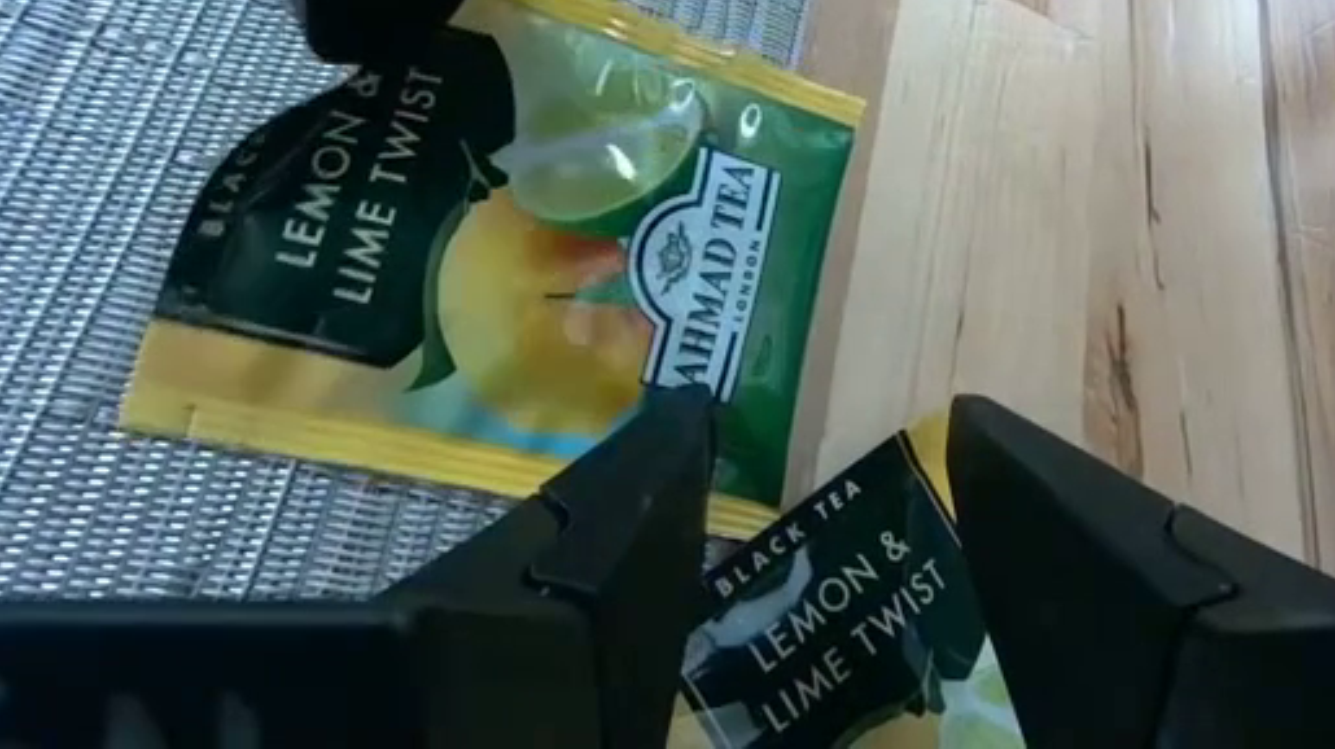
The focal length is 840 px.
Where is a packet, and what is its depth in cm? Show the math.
Location: (511, 231)
Endpoints: (215, 173), (811, 298)
Apparent size = sqrt((811 - 215)^2 + (298 - 173)^2) = 609 px
Real size: about 6.7 cm
Depth = focal length * real size / apparent size = 840 * 6.7 / 609 = 9.2 cm
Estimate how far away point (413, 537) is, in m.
0.08
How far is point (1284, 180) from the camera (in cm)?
14.7
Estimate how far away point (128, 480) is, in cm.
7.5
